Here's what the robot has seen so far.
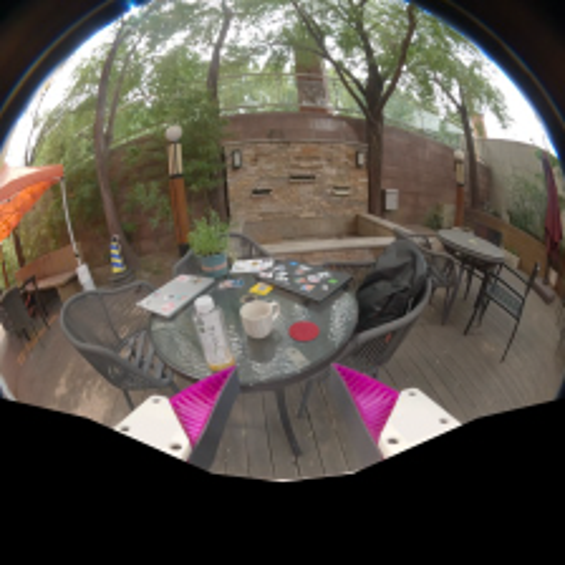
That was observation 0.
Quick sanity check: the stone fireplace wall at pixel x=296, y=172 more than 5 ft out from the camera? Yes
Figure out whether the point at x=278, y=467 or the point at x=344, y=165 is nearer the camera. point at x=278, y=467
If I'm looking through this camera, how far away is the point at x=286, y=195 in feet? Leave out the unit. 11.3
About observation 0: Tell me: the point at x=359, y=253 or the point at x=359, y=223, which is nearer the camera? point at x=359, y=253
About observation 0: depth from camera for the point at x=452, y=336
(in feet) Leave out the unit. 4.8
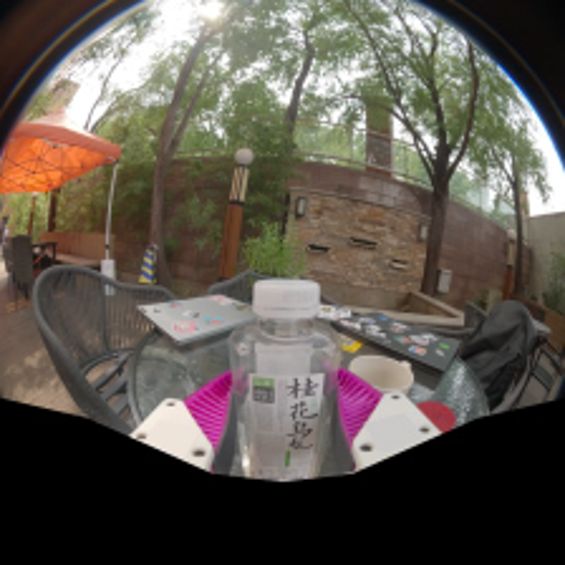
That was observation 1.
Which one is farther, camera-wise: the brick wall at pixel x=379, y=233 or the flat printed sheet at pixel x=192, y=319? brick wall
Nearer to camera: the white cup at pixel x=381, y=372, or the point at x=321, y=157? white cup at pixel x=381, y=372
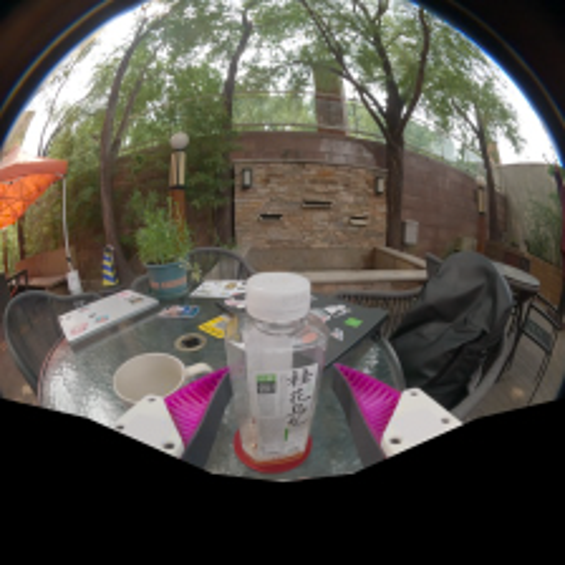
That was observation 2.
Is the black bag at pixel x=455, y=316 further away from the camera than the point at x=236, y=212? No
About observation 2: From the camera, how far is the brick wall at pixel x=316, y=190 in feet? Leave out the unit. 10.2
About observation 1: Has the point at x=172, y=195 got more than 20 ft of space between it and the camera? No
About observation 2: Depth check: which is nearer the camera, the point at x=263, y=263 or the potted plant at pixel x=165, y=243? potted plant at pixel x=165, y=243
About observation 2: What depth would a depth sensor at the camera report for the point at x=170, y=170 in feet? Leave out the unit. 7.0
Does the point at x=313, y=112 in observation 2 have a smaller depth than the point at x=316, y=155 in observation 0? Yes
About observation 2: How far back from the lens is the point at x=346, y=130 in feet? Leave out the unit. 9.2
